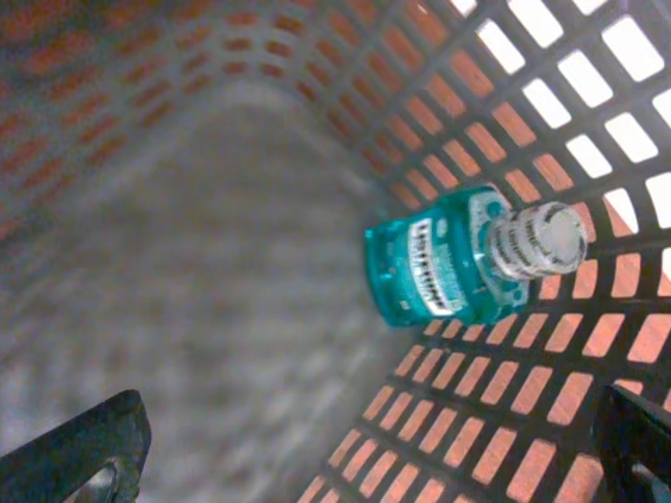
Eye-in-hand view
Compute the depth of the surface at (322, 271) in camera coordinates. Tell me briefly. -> Around 13.0 inches.
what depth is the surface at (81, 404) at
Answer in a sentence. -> I'd say 10.9 inches.
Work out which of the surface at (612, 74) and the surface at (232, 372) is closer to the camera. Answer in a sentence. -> The closer one is the surface at (612, 74).
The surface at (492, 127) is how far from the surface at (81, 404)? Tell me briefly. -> Best guess: 11.2 inches.
